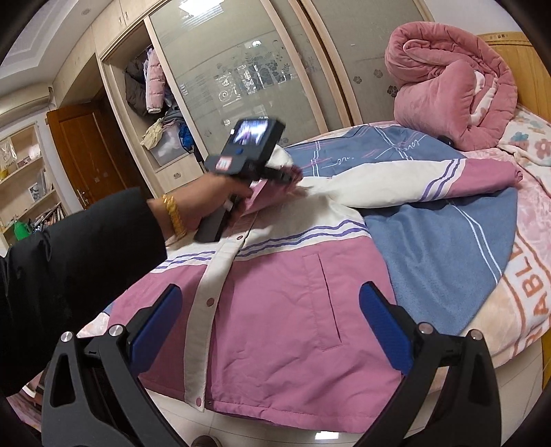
The bed at (x=448, y=248) and point (x=157, y=309) are 33.0 centimeters apart.
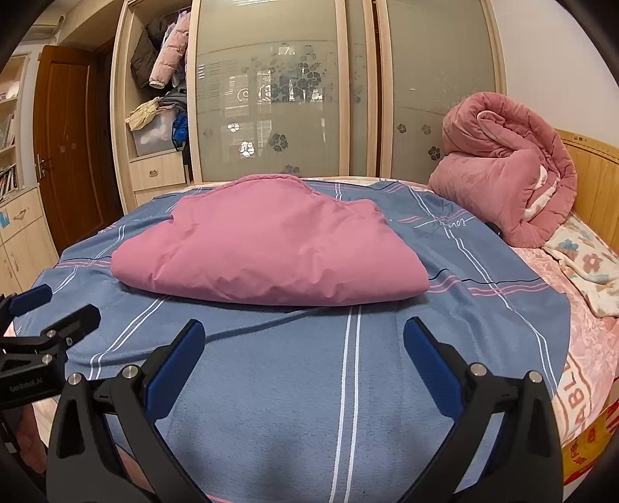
Point (x=115, y=331) and the jacket at (x=271, y=243) are 27.3 centimeters apart.
